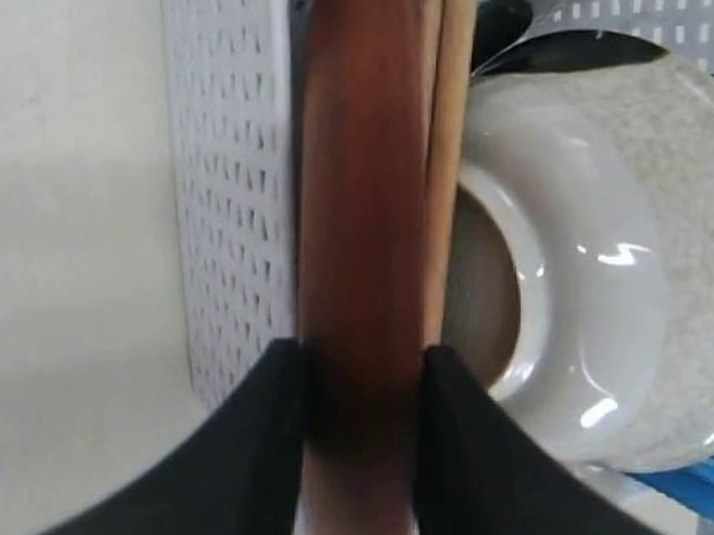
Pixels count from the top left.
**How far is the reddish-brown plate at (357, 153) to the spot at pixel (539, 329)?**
2.6 inches.

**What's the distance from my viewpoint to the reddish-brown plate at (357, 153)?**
3.9 inches.

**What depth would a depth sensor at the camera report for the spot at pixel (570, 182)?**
5.5 inches.

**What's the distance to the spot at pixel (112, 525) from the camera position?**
2.6 inches.

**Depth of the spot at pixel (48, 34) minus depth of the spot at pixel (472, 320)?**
1.5 inches.

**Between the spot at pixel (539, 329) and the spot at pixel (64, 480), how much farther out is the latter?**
3.1 inches.

